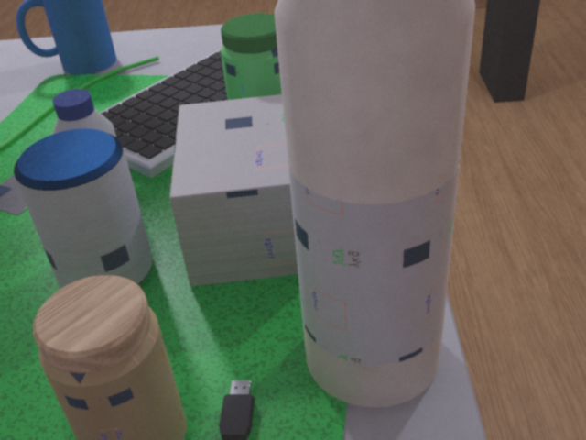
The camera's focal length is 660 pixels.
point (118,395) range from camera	32.4 centimetres
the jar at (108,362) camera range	31.3 centimetres
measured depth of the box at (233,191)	44.5 centimetres
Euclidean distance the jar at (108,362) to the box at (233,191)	16.6 centimetres
